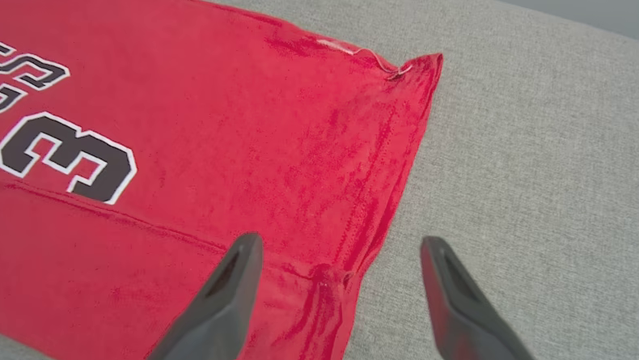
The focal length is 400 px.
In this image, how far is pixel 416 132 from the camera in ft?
0.818

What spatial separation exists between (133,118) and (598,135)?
0.999ft

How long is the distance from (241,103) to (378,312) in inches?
5.99

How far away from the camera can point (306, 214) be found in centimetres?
22.1

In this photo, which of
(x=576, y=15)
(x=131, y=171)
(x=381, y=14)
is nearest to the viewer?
(x=131, y=171)

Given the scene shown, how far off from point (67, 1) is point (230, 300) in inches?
12.53

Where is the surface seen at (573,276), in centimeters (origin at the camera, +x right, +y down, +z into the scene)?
(14.3, 5.4, 21.6)

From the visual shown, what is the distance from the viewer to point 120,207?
0.221 metres

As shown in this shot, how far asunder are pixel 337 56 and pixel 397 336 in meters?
0.183

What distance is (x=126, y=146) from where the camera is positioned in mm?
239

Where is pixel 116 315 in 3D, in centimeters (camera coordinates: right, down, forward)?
(-10.2, 6.8, 19.6)

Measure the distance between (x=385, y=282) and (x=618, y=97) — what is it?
228 millimetres

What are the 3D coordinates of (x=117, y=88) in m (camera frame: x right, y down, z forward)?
(-0.130, -0.058, 0.260)

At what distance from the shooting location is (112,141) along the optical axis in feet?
0.788

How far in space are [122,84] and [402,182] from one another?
0.189 m

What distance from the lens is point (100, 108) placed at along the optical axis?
9.90 inches

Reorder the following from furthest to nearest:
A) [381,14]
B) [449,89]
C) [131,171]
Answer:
[381,14]
[449,89]
[131,171]

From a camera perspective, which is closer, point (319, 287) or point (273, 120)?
point (319, 287)

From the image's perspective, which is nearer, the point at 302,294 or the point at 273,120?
the point at 302,294

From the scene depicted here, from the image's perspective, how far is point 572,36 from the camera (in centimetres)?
32.4

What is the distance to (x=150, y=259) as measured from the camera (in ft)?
0.681

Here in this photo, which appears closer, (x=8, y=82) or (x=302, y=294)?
(x=302, y=294)

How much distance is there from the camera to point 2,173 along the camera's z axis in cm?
23.0
